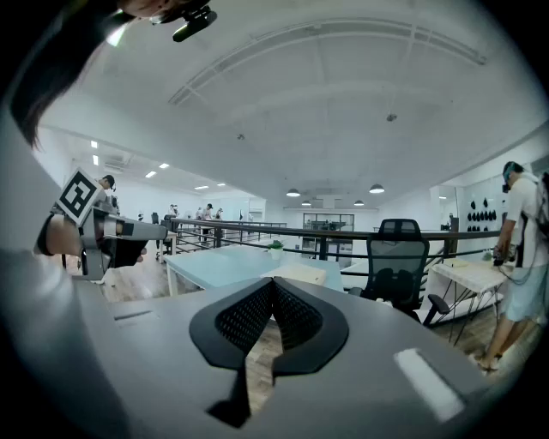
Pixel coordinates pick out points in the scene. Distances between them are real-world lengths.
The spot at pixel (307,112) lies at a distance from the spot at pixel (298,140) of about 0.9 metres.
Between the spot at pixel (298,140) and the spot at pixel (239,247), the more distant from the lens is the spot at pixel (298,140).
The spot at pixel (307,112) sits 2.4 metres from the camera.
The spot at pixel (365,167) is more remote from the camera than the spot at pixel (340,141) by 0.7 metres.
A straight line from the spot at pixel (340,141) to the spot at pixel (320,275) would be 3.8 metres long.
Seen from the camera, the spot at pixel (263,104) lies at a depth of 2.3 metres.
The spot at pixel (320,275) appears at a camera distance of 0.6 metres.
